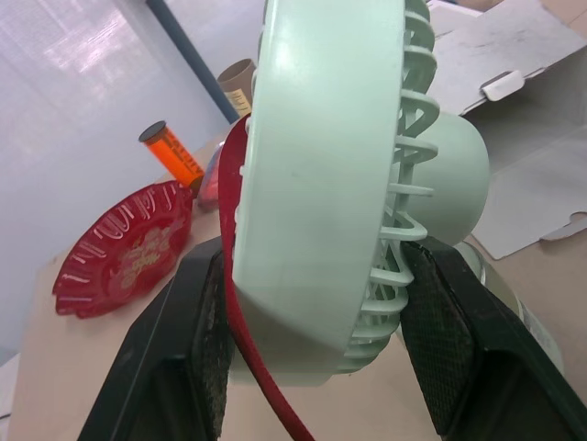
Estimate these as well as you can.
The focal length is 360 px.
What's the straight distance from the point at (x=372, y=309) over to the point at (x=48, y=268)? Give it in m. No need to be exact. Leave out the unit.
0.73
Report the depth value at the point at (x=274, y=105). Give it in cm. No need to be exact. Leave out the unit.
6
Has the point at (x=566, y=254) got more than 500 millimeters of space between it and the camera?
nope
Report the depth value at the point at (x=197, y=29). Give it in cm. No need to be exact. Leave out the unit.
75
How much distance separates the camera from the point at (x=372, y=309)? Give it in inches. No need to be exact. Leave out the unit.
3
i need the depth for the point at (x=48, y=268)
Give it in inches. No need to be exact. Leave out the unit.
25
